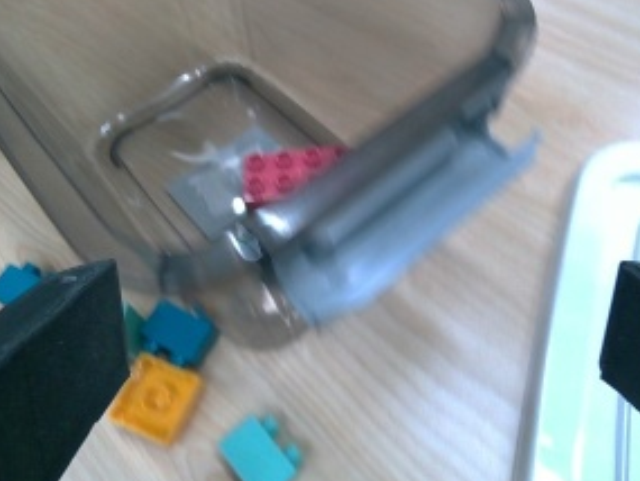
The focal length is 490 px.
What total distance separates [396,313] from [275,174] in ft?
0.33

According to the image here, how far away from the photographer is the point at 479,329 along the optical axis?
235mm

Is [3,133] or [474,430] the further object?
[474,430]

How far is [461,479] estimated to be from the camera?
0.667 feet

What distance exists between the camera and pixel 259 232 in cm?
12.2

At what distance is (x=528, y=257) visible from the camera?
0.829 feet

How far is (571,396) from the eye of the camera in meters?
0.21

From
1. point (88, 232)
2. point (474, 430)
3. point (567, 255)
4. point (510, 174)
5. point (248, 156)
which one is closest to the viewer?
point (88, 232)

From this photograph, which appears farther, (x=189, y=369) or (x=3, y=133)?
(x=189, y=369)

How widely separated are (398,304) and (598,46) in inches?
9.31

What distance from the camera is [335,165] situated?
0.431ft

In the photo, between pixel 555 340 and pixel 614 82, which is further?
pixel 614 82

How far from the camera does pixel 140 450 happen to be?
0.717 ft

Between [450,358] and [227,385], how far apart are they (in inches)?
4.17

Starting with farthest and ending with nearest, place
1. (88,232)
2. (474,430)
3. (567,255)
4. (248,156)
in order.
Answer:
1. (248,156)
2. (567,255)
3. (474,430)
4. (88,232)

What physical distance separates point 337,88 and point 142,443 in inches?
8.86

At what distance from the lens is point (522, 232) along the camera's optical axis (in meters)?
0.26

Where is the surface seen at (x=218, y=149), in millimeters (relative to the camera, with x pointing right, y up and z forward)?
(-63, 57, 304)

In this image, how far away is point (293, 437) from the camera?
8.54 inches

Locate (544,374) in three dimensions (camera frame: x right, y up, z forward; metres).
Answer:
(0.099, -0.059, 0.213)

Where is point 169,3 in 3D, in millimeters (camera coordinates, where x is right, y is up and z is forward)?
(-94, 149, 307)

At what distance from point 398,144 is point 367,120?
0.17 metres

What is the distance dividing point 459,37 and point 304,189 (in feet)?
0.36
